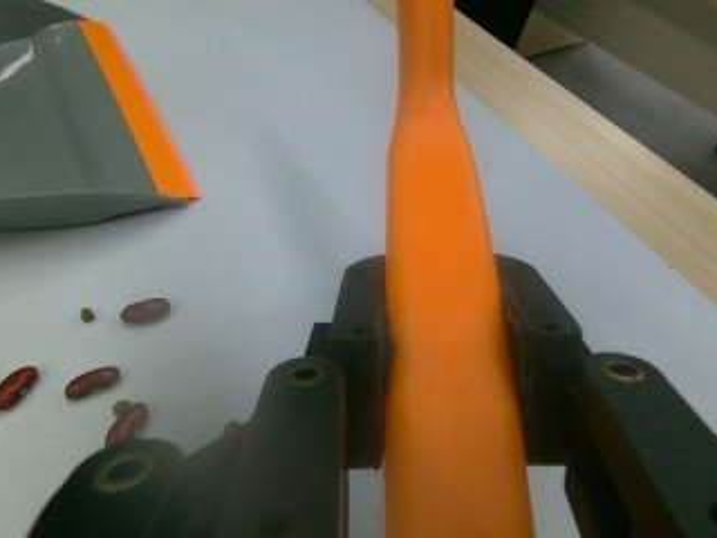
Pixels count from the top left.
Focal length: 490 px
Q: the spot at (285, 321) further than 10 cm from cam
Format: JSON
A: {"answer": true}
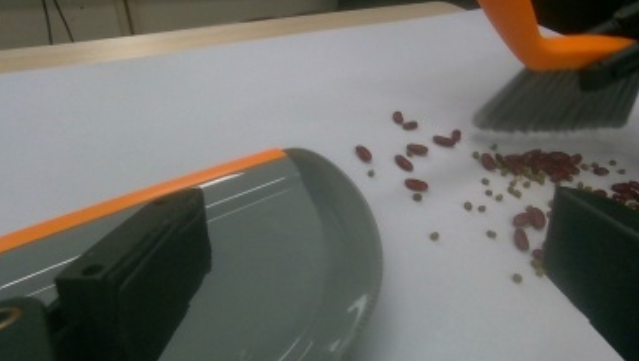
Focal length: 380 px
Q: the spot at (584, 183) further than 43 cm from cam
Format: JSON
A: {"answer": false}
